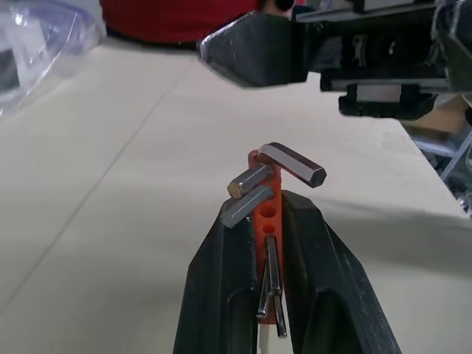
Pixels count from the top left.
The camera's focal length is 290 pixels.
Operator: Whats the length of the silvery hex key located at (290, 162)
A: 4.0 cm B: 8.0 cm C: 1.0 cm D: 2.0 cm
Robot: D
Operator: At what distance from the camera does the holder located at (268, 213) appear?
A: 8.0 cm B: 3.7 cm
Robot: A
